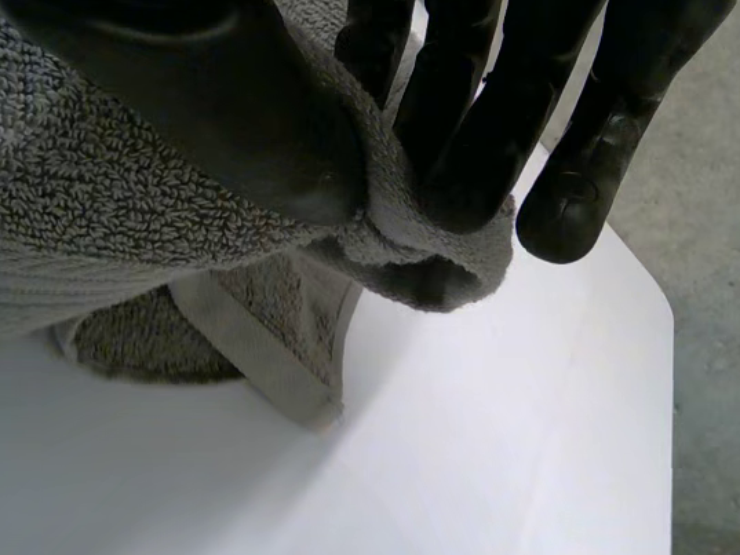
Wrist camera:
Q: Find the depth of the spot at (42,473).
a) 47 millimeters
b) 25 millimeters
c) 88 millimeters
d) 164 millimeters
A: d) 164 millimeters
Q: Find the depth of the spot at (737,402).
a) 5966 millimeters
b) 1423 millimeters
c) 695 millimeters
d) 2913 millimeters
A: c) 695 millimeters
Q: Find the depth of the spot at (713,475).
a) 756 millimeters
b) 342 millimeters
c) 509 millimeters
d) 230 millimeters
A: a) 756 millimeters
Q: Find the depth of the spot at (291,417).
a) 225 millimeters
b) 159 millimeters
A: a) 225 millimeters
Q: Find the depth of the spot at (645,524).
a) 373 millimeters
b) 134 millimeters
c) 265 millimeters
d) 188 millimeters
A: a) 373 millimeters
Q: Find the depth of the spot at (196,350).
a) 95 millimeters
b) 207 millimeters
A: b) 207 millimeters
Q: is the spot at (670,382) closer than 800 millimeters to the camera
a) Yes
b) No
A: a) Yes
